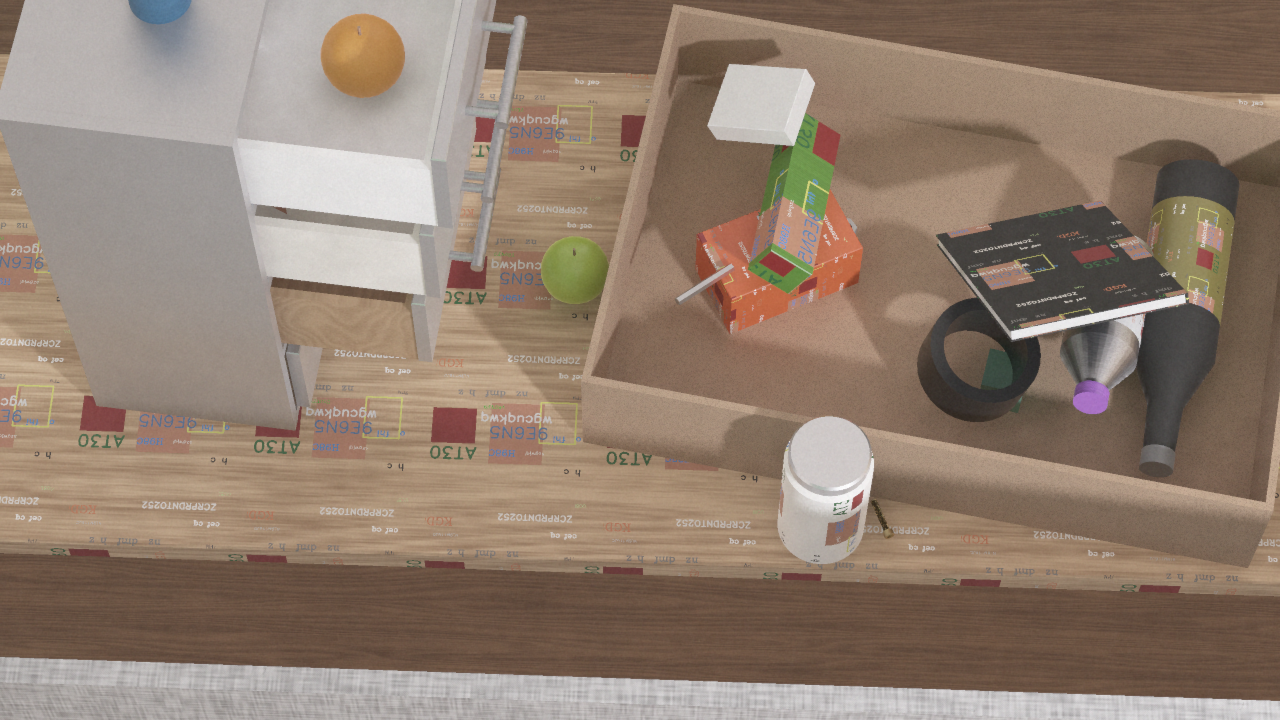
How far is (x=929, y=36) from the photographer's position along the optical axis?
404.9 centimetres

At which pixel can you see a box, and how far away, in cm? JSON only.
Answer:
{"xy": [761, 104], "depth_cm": 277.7}

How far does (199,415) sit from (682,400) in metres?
0.450

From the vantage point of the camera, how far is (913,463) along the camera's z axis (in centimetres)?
265.3

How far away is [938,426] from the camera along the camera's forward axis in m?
2.758

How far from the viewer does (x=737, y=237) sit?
2.771 m

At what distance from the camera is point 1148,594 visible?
3680 millimetres

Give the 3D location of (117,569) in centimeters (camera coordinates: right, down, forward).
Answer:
(-63.0, 25.3, 369.3)

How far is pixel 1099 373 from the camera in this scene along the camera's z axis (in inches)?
104.66

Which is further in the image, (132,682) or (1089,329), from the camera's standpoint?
(1089,329)

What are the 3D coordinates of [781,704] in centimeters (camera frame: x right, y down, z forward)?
(10.6, 25.8, 228.9)

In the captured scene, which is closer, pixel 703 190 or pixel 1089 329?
pixel 1089 329

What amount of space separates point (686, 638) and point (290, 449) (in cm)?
100.8

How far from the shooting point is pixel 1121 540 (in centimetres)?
270.2

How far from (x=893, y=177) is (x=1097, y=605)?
97.3 cm

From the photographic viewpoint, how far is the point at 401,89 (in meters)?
2.486

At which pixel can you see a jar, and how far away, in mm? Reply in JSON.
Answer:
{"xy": [825, 489], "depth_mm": 2564}

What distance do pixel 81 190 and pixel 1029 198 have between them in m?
0.924

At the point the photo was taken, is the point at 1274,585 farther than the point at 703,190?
No
